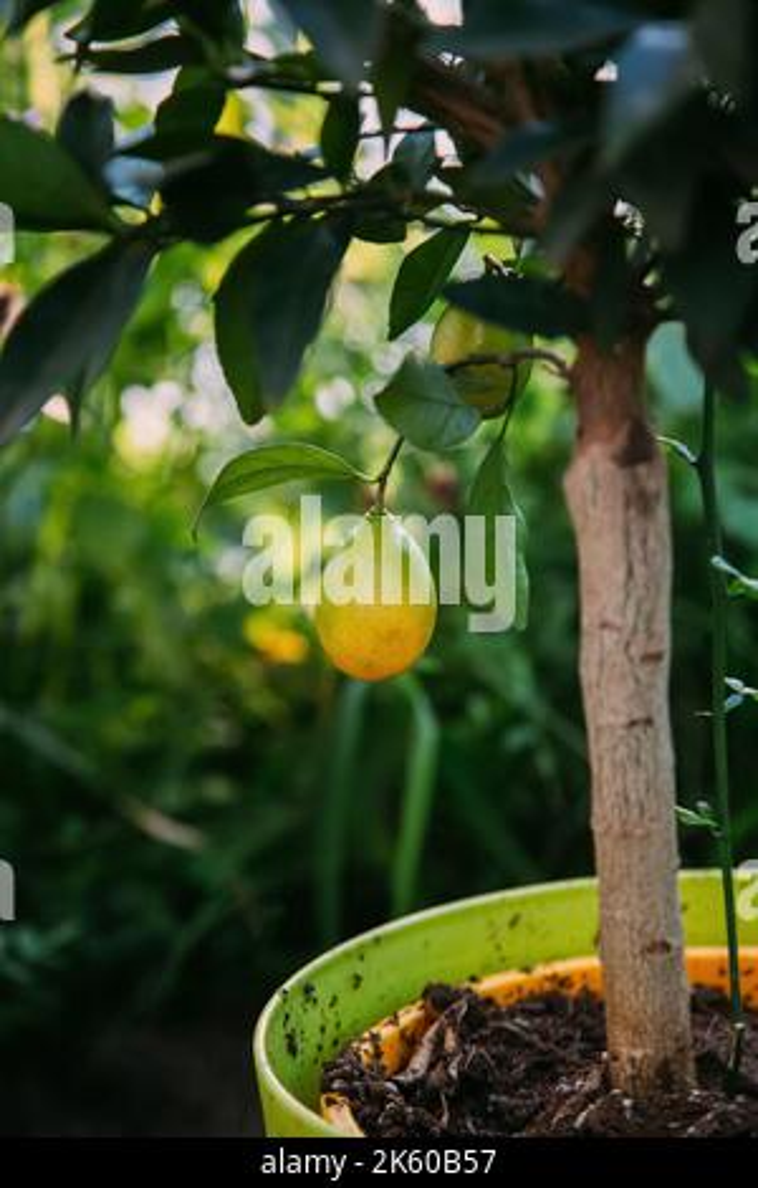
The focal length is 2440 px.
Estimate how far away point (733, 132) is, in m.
0.604
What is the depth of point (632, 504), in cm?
73.2
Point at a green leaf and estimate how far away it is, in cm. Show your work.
Position in the image: (274, 309)
Endpoints: (241, 413), (306, 223)
Span in the image = sqrt((306 - 241)**2 + (413 - 223)**2) = 201 px
Physical span ~ 5.5 cm
Distance = focal length * physical span / span in the image = 2440 * 5.5 / 201 = 66.8 cm
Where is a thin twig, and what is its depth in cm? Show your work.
Position in the image: (721, 716)
Endpoints: (706, 387), (731, 1085)
Span in the image = sqrt((731 - 706)**2 + (1085 - 387)**2) = 698 px
Physical span ~ 21.6 cm
Distance = focal length * physical span / span in the image = 2440 * 21.6 / 698 = 75.5 cm
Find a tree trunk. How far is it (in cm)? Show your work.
Position in the image: (627, 719)
Endpoints: (589, 339), (650, 1090)
Span in the image = sqrt((650 - 589)**2 + (1090 - 339)**2) = 753 px
Physical span ~ 23.1 cm
Distance = focal length * physical span / span in the image = 2440 * 23.1 / 753 = 74.9 cm
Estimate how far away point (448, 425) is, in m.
0.718
